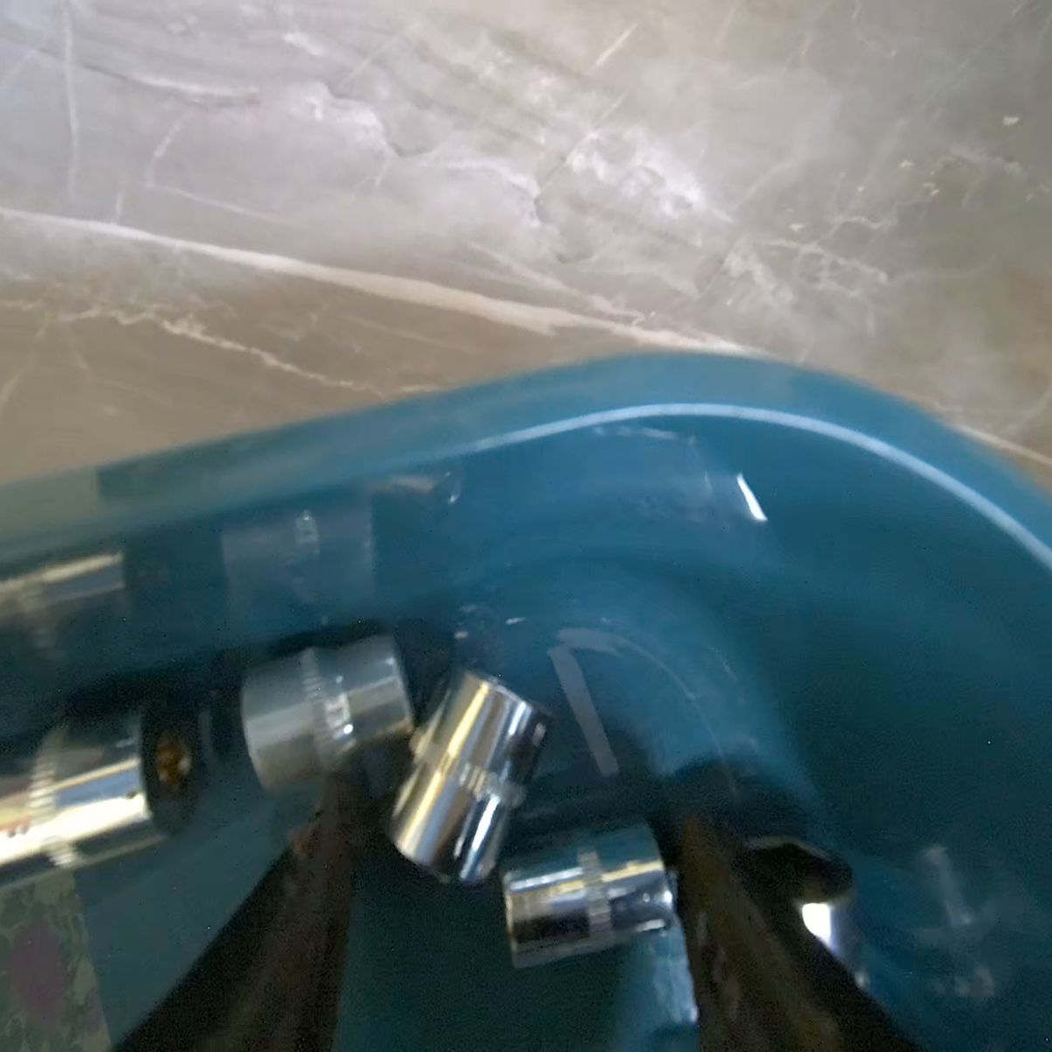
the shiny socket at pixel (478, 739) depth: 9 centimeters.
